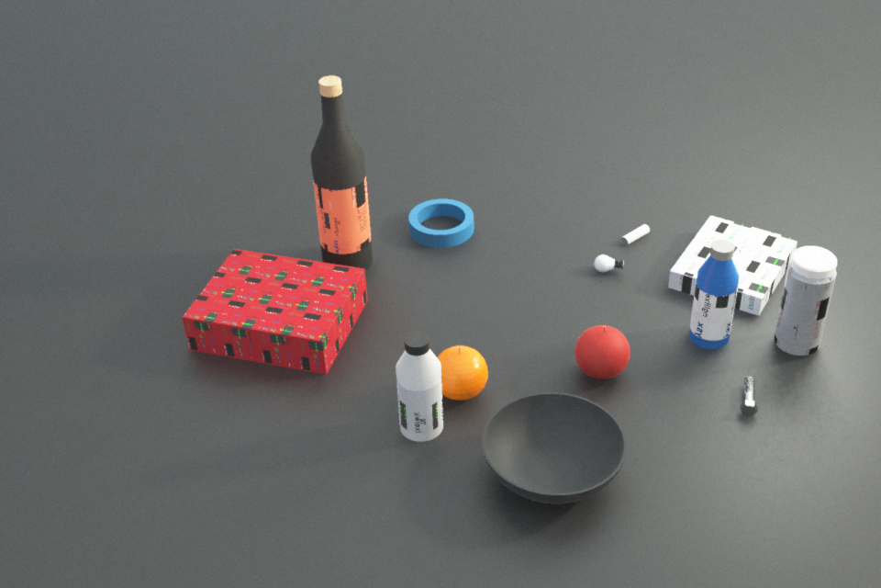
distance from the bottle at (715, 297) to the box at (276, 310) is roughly 0.58m
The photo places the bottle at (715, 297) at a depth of 1.46m.
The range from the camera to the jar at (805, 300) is 1.43m.
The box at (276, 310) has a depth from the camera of 1.51m.
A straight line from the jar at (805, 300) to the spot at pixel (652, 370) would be 0.21m long.
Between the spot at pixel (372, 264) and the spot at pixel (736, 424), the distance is 0.60m.
